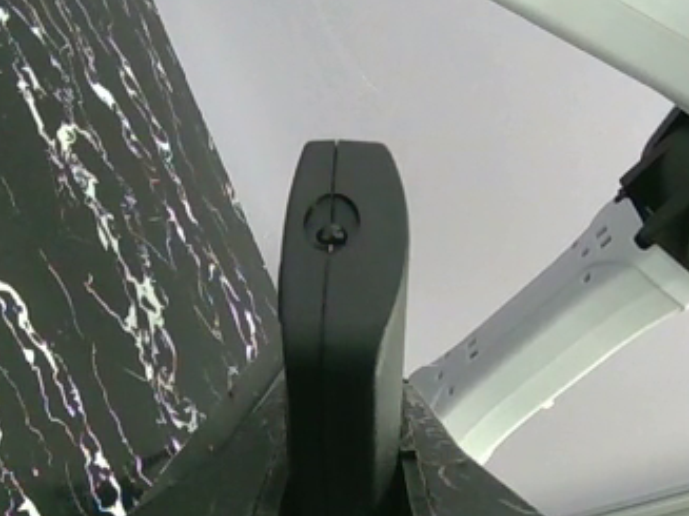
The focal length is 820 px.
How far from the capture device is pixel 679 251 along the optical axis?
0.424 meters

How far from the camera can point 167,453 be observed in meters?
0.503

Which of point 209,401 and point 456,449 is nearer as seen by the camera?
point 456,449

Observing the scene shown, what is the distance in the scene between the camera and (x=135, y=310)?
1.733 ft

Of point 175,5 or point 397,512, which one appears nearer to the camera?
point 397,512

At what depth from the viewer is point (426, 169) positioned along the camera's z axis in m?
0.815

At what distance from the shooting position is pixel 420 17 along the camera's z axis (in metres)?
0.783

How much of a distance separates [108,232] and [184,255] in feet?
0.332

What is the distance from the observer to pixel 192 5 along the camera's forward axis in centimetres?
80.4

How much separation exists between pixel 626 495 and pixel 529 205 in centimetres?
33.1

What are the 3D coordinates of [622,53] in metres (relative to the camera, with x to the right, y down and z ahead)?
(0.129, -0.094, 0.382)

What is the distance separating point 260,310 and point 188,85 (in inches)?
8.65

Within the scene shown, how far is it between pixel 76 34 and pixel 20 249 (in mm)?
214

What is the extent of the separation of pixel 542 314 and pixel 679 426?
447mm

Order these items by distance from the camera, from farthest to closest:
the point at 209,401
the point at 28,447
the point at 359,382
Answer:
the point at 209,401 → the point at 28,447 → the point at 359,382

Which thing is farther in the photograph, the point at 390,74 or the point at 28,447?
the point at 390,74

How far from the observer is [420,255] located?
836 millimetres

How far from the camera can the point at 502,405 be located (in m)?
0.493

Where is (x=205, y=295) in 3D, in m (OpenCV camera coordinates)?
(-0.108, 0.030, 0.639)

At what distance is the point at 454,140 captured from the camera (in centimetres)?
80.3

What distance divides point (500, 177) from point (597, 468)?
326 millimetres

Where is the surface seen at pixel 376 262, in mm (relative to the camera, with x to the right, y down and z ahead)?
(3, 1, 87)

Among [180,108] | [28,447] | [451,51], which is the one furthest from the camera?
[451,51]
